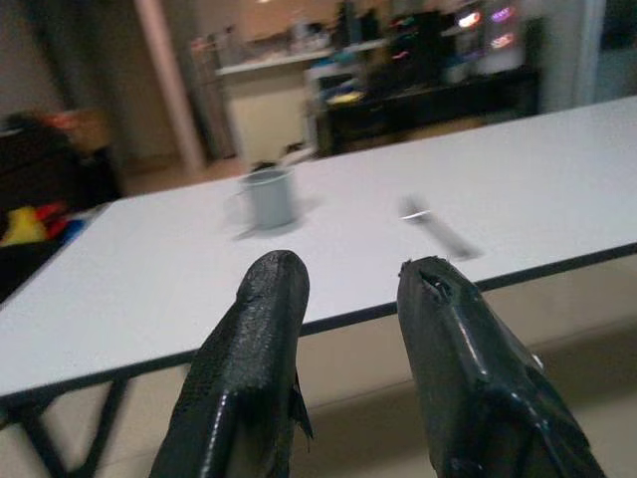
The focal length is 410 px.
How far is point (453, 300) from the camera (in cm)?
7.3
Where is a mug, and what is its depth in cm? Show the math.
Location: (266, 186)
Endpoints: (249, 201), (291, 196)
Size in the image = √((291 - 249)² + (201 - 196)²) = 42 px
Real size ≈ 6.3 cm
Depth = focal length · real size / size in the image = 410 · 6.3 / 42 = 61.5 cm
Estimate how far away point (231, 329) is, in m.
0.07
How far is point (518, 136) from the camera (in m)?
0.88
